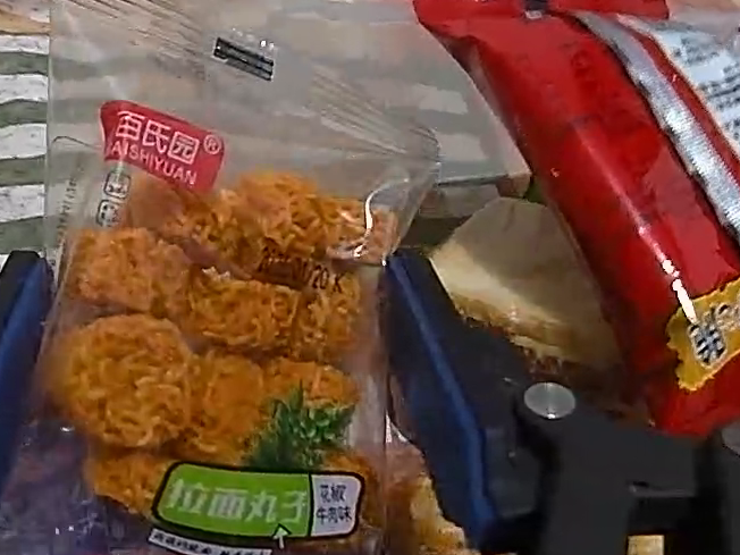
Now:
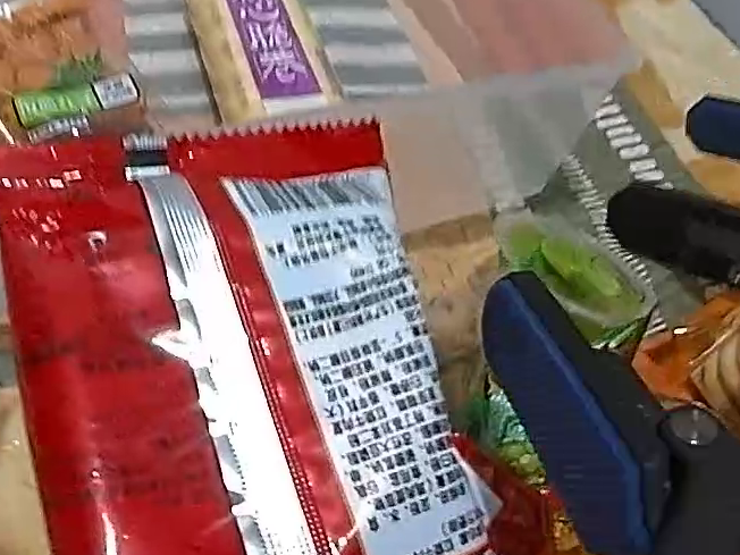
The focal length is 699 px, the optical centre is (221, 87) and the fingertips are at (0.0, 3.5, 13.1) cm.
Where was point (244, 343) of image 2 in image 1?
[686, 113]
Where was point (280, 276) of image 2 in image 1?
[686, 70]
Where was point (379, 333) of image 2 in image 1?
out of view
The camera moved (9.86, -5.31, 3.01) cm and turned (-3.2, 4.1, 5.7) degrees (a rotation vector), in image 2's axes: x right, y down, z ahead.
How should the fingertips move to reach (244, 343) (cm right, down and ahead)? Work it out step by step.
In image 1: (686, 113)
Lens distortion: too large to triangulate
Estimated depth ≈ 10.6 cm
Right of the camera ≈ 0.4 cm
Down from the camera ≈ 4.1 cm
From the fingertips = (right, down, depth) - fingertips = (0.4, 4.1, 10.6) - (0.0, 3.5, 13.1) = (0.4, 0.6, -2.5) cm
Between the fingers? maybe
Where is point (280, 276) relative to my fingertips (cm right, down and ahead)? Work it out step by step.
In image 1: (686, 70)
Lens distortion: too large to triangulate
Estimated depth ≈ 11.6 cm
Right of the camera = (x - centre x) · depth / focal length = (280 - 221) · 11.6 / 699 = 1.0 cm
Down from the camera = (y - centre y) · depth / focal length = (276 - 87) · 11.6 / 699 = 3.1 cm
From the fingertips = (right, down, depth) - fingertips = (1.0, 3.1, 11.6) - (0.0, 3.5, 13.1) = (1.0, -0.4, -1.5) cm
Between the fingers? yes
